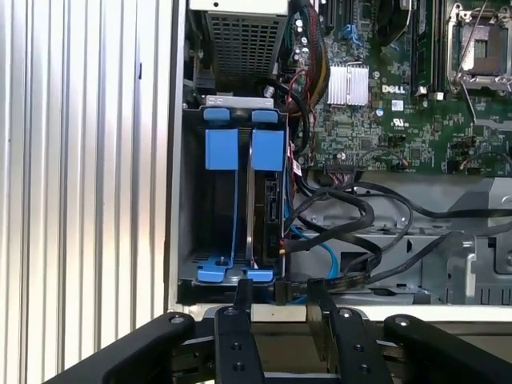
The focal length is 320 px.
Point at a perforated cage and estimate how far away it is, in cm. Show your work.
Position in the image: (246, 40)
Edges: (214, 44), (278, 48)
Size in the image = √((278 − 214)² + (48 − 44)²) = 64 px
Real size ≈ 4.9 cm
Depth = focal length × real size ÷ size in the image = 320 × 4.9 ÷ 64 = 24.5 cm
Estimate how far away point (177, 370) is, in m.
0.106
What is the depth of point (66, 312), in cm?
34.4
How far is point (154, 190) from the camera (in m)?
0.355
